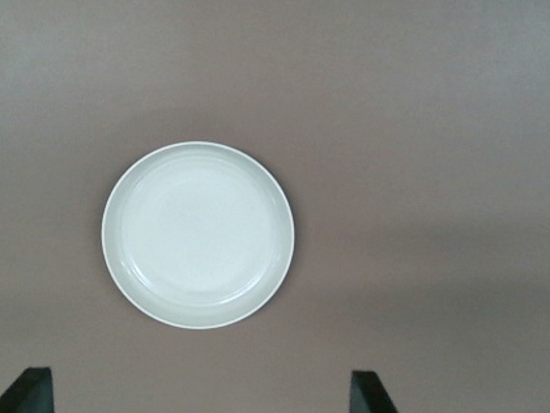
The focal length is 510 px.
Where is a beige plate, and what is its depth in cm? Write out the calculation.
Location: (199, 237)
Edges: (101, 235), (294, 235)
Size in the image = 294 - 101 = 193 px
True size: about 20.0 cm
Distance from the camera = focal length * true size / size in the image = 510 * 20.0 / 193 = 52.8 cm
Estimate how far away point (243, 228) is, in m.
0.540
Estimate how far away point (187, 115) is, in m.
0.526
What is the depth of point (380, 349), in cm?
56.6
